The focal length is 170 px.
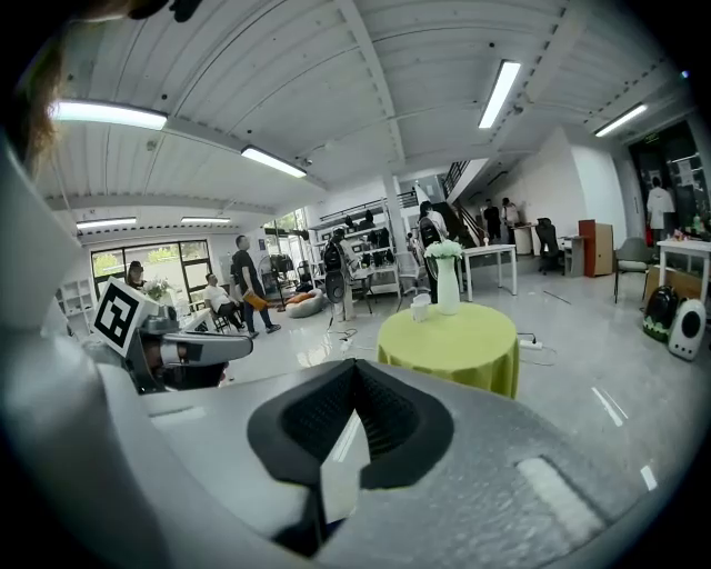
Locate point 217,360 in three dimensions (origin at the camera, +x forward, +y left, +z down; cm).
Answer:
(14.5, 15.4, 8.9)

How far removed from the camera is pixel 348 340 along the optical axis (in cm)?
190.0

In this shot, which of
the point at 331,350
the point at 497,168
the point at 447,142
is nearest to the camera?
the point at 331,350

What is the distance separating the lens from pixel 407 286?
11.624 feet

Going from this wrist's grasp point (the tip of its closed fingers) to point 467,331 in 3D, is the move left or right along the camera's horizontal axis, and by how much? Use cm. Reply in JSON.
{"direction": "right", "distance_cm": 37.4}

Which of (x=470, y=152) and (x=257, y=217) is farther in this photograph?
(x=257, y=217)

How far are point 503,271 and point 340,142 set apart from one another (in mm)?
4226

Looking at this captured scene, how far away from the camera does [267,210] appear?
4.245 meters

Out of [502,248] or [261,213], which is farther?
[261,213]

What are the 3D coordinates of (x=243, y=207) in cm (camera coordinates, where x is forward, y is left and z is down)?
(360.3, 284.5, -186.7)

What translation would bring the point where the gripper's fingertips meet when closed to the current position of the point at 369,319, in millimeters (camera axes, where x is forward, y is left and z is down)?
(2354, -203, 522)

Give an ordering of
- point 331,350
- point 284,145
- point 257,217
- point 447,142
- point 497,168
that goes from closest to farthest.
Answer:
point 331,350 < point 284,145 < point 447,142 < point 497,168 < point 257,217

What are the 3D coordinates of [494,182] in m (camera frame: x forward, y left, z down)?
(3.635, -4.014, -2.843)

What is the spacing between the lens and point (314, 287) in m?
3.860

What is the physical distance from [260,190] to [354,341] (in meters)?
3.688

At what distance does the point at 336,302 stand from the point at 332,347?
722 mm

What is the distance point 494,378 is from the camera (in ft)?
1.098

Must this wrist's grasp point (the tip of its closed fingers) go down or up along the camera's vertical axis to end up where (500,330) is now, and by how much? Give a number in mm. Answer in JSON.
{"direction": "down", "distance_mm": 106}

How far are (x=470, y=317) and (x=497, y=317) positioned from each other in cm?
10.1

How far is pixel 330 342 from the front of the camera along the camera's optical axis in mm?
1953

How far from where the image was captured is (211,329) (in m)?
1.316

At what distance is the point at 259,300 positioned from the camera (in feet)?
8.078

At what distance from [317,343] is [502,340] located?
1.944 m

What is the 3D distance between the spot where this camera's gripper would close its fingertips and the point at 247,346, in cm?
13.8

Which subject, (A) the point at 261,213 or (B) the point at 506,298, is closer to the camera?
(B) the point at 506,298

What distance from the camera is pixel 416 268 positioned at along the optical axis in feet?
9.463

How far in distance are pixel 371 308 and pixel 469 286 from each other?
1614 millimetres
